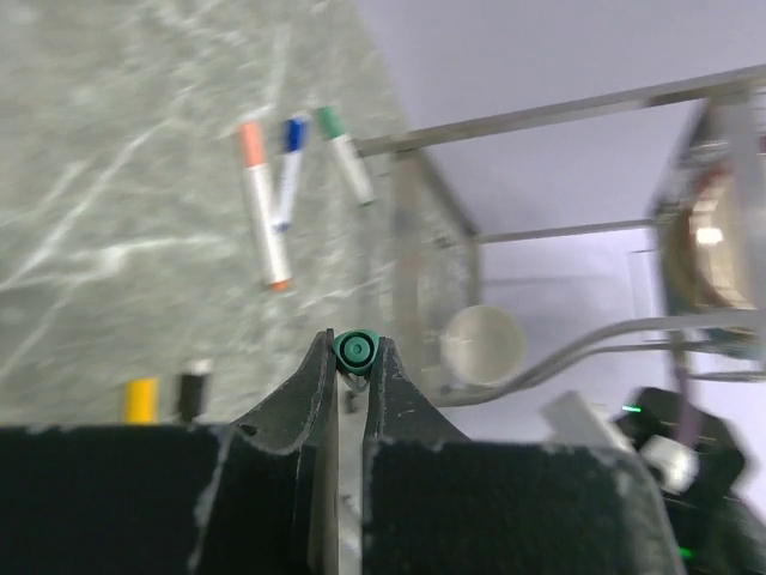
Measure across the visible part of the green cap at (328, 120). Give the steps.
Real size ~ 3.1 cm
Endpoints: (322, 107), (337, 137)
Size in pixels = sqrt((337 - 322)**2 + (137 - 107)**2) = 34 px
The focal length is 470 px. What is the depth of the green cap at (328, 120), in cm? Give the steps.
Distance = focal length * real size / size in pixels = 470 * 3.1 / 34 = 42.9 cm
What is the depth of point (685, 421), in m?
0.287
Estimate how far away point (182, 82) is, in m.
0.287
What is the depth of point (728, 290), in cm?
40.4
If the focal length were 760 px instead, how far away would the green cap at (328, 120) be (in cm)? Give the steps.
Distance = focal length * real size / size in pixels = 760 * 3.1 / 34 = 69.3 cm
